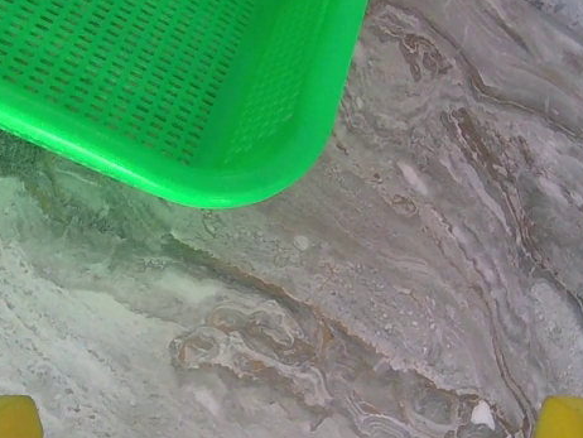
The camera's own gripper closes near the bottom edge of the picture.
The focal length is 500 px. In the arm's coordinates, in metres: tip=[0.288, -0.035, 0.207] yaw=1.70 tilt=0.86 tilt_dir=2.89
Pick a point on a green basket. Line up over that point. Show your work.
Green basket: at (123, 48)
Going straight down, the gripper lands at: (140, 414)
Offset right in the image ≈ -0.034 m
Offset up in the image ≈ 0.214 m
Image right, in the arm's axes = (cos(yaw), sin(yaw)) = (cos(1.70), sin(1.70)) = (-0.129, 0.992)
Image up, in the arm's axes = (-sin(yaw), cos(yaw)) = (-0.992, -0.129)
Move = offset right * image right + offset up * image up = -0.034 * (-0.129, 0.992) + 0.214 * (-0.992, -0.129) = (-0.208, -0.061) m
Goal = tip + move = (0.288, -0.035) + (-0.208, -0.061) = (0.080, -0.096) m
Length of the move = sqrt((-0.208)^2 + (-0.061)^2) = 0.217 m
Lined up before the move (within 0.02 m)? 0.217 >= 0.02, so no
